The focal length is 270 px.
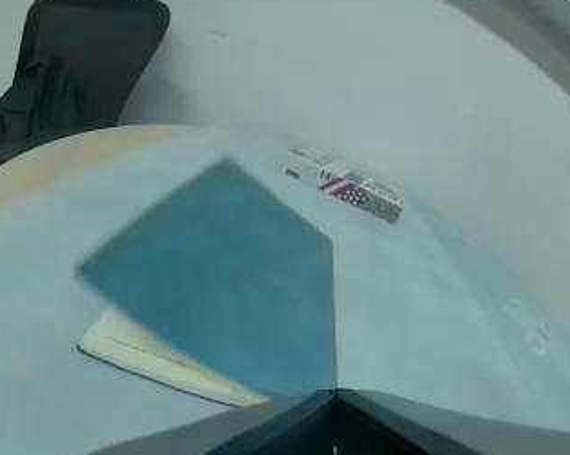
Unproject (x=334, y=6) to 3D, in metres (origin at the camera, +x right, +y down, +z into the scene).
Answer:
(0.123, -0.649, 0.690)

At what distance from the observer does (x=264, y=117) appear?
861mm

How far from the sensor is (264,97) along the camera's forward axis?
837mm

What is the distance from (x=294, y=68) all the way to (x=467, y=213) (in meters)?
0.75

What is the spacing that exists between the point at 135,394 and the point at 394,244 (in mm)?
386

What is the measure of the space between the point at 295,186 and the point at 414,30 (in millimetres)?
647

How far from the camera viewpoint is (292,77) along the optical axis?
79.8 centimetres

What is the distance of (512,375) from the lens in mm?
217

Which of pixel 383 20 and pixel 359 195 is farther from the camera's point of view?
pixel 383 20

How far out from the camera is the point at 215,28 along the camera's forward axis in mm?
769

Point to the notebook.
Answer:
(228, 275)

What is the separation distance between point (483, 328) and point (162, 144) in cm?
56.8

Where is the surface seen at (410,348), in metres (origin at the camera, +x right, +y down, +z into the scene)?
(0.113, 0.110, 0.218)

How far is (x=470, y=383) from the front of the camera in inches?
7.67

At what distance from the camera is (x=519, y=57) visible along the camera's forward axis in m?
0.62

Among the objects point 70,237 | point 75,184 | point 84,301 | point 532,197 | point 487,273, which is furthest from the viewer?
point 532,197

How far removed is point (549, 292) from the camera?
2.935ft

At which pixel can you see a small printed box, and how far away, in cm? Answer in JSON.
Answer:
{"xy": [348, 186], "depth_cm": 49.0}

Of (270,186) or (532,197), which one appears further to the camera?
(532,197)
